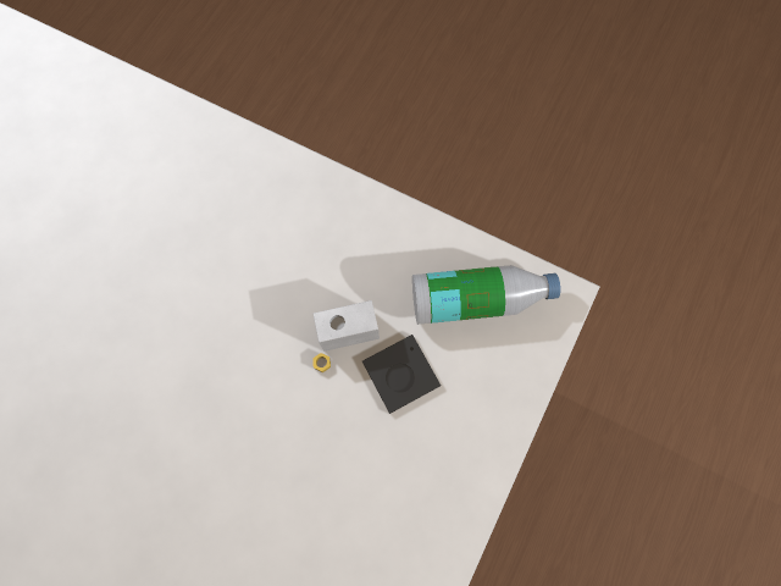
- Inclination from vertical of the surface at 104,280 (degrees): 90
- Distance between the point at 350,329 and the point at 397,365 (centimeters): 7.7
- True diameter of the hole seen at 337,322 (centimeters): 1.7
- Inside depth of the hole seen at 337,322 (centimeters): 1.0
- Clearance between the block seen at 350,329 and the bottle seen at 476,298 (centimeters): 4.6
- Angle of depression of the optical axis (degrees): 74
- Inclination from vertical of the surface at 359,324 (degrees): 90
